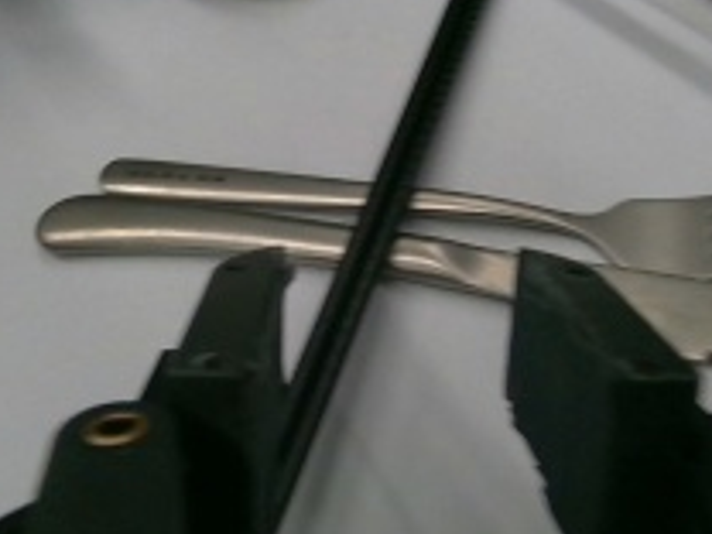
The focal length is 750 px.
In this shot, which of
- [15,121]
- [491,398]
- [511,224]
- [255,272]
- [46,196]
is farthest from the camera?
[15,121]

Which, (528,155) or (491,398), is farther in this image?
(528,155)

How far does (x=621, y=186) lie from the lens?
7.29 inches

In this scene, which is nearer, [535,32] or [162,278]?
[162,278]

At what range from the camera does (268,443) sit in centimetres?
7.8

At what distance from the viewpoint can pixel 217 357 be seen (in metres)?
0.074

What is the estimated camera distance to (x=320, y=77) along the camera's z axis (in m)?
0.222

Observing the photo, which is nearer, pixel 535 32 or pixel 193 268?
pixel 193 268

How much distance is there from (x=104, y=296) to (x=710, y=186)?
151mm

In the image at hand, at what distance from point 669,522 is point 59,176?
187mm

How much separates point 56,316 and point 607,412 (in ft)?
0.489

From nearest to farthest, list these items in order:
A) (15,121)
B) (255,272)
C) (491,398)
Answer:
(255,272) < (491,398) < (15,121)

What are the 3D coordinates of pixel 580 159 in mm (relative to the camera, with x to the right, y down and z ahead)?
(57, -28, 192)

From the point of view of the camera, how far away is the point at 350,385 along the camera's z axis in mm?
164

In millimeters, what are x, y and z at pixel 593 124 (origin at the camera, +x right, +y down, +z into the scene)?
(62, -38, 198)

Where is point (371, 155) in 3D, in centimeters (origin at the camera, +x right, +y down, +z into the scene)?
(0.4, -3.0, 20.1)

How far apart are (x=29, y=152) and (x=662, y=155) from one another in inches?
6.99

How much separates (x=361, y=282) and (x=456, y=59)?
82 mm

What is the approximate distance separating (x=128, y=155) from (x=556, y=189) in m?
0.120

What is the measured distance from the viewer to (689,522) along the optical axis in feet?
0.231

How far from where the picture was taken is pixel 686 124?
194 millimetres

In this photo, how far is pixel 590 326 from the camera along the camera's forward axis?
80 millimetres

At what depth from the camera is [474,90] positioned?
21.1 centimetres
